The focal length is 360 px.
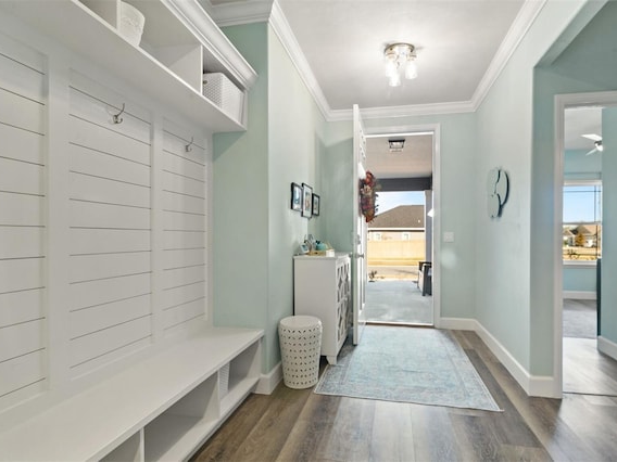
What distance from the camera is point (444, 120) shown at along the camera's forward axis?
411cm

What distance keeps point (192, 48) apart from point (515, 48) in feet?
7.64

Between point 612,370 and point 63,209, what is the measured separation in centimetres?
377

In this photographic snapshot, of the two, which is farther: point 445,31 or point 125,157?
point 445,31

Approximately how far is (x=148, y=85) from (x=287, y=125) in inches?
50.3

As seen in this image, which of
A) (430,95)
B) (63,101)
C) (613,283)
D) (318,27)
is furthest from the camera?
(430,95)

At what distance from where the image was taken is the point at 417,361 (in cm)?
295

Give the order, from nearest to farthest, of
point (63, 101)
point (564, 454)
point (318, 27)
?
1. point (63, 101)
2. point (564, 454)
3. point (318, 27)

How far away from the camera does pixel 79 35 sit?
1.30 meters

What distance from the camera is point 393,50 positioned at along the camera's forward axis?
2.82 metres

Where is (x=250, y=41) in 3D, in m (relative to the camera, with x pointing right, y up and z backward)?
(-0.39, 1.29, -2.43)

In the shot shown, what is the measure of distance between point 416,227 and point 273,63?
25.3 feet

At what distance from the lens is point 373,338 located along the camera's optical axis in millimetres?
3627

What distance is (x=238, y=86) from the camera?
7.85 feet

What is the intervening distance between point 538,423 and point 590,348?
1.85m

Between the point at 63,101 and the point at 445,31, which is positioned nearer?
the point at 63,101

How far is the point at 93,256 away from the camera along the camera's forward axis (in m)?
1.52

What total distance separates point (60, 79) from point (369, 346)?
119 inches

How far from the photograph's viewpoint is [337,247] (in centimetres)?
432

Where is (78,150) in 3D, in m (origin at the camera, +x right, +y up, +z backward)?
(-0.93, 0.33, -1.46)

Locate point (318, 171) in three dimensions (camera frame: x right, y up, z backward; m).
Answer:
(0.12, 0.67, -4.02)

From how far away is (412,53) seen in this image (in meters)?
2.88

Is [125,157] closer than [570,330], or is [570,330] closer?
[125,157]
